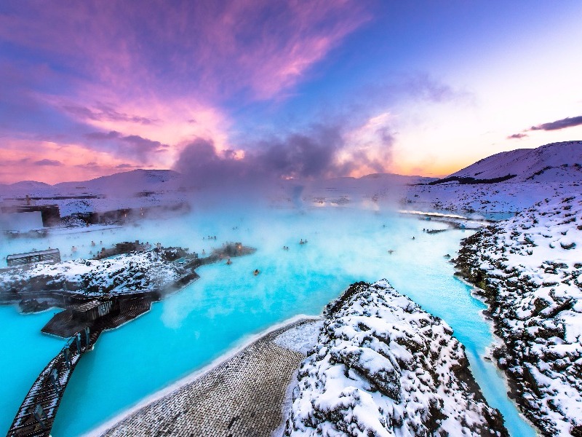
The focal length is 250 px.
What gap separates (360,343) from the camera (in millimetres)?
9680

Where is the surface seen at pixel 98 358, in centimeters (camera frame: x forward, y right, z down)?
(1338, -1043, 759)

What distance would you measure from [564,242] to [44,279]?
42937mm

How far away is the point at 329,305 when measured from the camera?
18.3 metres

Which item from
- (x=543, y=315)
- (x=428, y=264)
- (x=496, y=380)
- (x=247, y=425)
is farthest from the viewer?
(x=428, y=264)

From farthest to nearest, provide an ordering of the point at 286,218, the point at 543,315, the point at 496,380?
1. the point at 286,218
2. the point at 543,315
3. the point at 496,380

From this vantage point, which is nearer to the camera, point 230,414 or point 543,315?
point 230,414

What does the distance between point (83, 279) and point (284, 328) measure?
59.0ft

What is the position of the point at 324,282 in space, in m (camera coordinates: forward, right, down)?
(22.88, 3.14, 5.90)

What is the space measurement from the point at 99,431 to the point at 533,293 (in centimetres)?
2393

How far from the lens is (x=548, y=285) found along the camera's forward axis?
15.9 meters

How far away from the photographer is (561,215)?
1063 inches

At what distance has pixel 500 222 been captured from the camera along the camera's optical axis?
120 ft

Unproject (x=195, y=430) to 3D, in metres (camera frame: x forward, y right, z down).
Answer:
(8.64, -3.35, 7.43)

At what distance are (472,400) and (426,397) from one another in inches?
103

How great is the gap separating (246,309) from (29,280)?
18.4 meters

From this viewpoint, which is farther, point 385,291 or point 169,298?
point 169,298

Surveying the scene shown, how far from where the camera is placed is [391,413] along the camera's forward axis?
756 centimetres

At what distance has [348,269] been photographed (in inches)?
1010

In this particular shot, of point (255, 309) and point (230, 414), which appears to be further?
point (255, 309)

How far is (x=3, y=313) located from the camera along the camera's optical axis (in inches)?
712

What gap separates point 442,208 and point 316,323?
2755 inches

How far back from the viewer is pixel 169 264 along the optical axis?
82.0 ft
